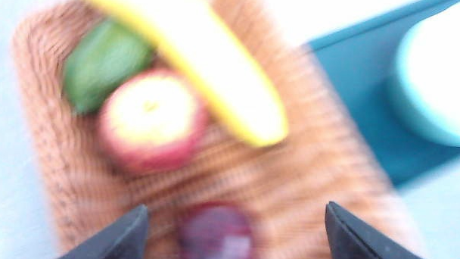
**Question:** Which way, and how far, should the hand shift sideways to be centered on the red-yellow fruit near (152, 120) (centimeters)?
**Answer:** 5.7 centimeters left.

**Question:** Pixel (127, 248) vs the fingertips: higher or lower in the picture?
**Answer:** Pixel (127, 248) is lower in the picture.

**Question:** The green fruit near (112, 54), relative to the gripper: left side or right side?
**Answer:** Pretty sure it's left.

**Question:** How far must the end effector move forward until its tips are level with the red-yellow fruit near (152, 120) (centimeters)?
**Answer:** Something like 10.9 centimeters.

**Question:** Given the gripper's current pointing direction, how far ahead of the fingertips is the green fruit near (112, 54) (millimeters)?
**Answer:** Something like 159 millimeters.

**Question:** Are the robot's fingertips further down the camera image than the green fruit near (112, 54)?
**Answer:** Yes.

